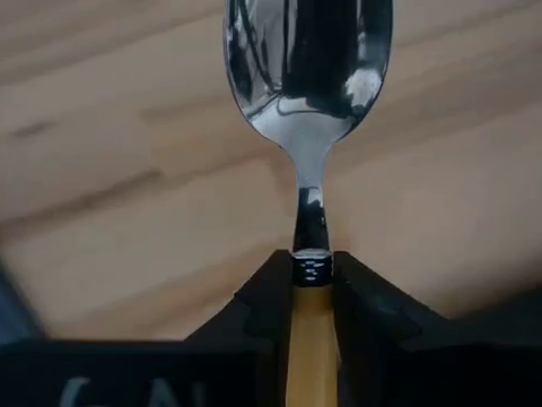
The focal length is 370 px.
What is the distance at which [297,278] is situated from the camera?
92mm

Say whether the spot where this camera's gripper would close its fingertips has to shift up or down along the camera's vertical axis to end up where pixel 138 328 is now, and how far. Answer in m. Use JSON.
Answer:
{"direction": "down", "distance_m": 0.041}

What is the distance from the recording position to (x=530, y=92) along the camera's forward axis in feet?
0.58

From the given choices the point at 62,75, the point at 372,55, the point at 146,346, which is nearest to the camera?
the point at 146,346

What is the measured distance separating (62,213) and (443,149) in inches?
7.28

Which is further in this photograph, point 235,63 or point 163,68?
point 163,68

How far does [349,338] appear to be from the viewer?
0.267 feet

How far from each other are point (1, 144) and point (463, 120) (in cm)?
21.7

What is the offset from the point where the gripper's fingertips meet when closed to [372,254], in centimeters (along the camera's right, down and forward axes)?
(3.8, 0.6, 7.3)

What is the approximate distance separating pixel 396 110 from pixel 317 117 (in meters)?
0.10

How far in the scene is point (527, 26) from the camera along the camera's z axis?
175 millimetres

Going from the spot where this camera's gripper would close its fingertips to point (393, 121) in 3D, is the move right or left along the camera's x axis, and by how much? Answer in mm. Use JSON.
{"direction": "right", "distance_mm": 47}

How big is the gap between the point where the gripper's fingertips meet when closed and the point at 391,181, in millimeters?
89

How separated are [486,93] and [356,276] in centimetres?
14.5

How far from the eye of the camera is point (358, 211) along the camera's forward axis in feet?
0.59

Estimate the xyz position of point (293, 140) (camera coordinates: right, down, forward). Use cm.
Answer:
(0.6, -1.5, 9.0)

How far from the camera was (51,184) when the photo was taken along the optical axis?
169mm

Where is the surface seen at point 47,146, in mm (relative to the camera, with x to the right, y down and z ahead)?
(-101, -26, 167)

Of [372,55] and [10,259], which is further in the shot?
[10,259]

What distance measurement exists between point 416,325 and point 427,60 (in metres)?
0.15

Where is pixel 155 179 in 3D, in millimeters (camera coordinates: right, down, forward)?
(-54, -11, 172)

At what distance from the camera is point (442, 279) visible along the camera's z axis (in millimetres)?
185

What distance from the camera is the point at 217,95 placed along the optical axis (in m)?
0.17

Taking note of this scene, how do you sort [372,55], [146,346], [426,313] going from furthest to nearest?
[372,55] → [426,313] → [146,346]

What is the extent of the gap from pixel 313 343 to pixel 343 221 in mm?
94

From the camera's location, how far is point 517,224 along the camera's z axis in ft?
0.60

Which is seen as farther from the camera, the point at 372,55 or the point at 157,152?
the point at 157,152
